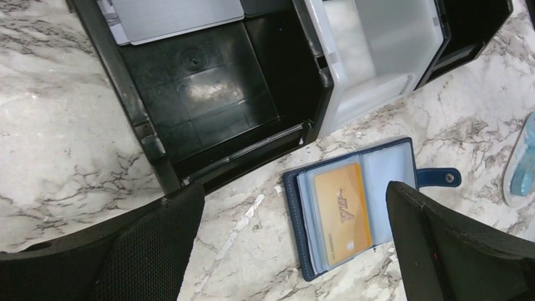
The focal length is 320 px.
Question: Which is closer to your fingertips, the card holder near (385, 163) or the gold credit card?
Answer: The gold credit card

